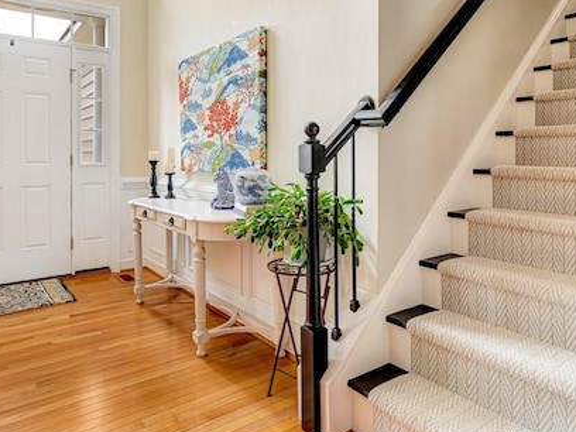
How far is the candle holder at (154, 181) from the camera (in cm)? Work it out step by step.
Edge pixels: (153, 159), (154, 198)
Real span ≈ 30.4 cm
Span in the image = √((154 - 153)² + (198 - 159)²) = 39 px
Focal length ≈ 450 px
Depth = focal length × real span / span in the image = 450 × 30.4 / 39 = 350.8 cm
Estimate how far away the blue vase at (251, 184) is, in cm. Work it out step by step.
Edge pixels: (251, 166), (251, 206)
Real span ≈ 20.4 cm
Span in the image = 206 - 166 = 40 px
Depth = focal length × real span / span in the image = 450 × 20.4 / 40 = 229.5 cm
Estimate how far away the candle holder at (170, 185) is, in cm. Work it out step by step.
Edge pixels: (169, 171), (170, 199)
Real span ≈ 21.2 cm
Span in the image = √((170 - 169)² + (199 - 171)²) = 28 px
Depth = focal length × real span / span in the image = 450 × 21.2 / 28 = 340.7 cm
